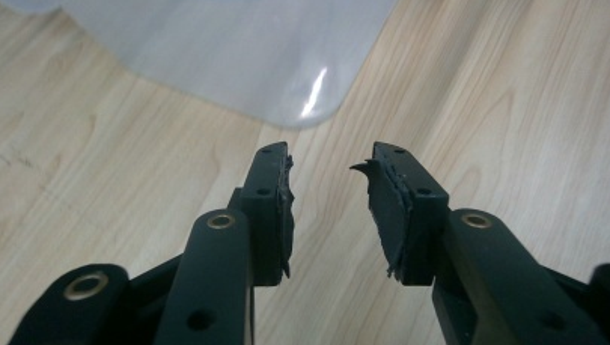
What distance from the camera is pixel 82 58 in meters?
0.24

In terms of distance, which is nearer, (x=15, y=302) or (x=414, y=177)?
(x=414, y=177)

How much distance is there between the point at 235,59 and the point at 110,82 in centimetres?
9.2

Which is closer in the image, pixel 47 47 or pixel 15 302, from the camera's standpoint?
pixel 15 302

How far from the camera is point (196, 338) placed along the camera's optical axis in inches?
1.84

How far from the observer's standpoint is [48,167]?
208mm

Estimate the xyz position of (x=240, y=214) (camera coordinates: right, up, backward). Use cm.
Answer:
(-1.5, -1.0, -7.7)

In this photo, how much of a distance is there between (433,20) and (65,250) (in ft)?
0.83

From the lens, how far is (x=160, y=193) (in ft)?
0.61

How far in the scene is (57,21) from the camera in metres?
0.27

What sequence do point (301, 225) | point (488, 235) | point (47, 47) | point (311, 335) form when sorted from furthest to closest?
point (47, 47) → point (301, 225) → point (311, 335) → point (488, 235)

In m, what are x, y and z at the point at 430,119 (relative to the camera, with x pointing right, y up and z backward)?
(0.066, 0.028, -0.173)

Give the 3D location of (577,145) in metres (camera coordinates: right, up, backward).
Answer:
(0.130, 0.013, -0.153)

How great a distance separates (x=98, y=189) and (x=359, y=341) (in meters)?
0.17

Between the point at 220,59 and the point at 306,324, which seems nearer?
the point at 306,324

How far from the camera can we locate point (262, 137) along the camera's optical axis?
0.19 metres

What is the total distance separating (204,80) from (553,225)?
0.677 feet

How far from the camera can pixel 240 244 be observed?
6.7 cm

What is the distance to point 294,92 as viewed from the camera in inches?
7.71

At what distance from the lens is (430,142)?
16.8 cm

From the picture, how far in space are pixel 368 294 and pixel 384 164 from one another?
0.07 meters

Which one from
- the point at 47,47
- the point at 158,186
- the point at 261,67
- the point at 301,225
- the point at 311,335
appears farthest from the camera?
the point at 47,47

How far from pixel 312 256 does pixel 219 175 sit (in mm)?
70
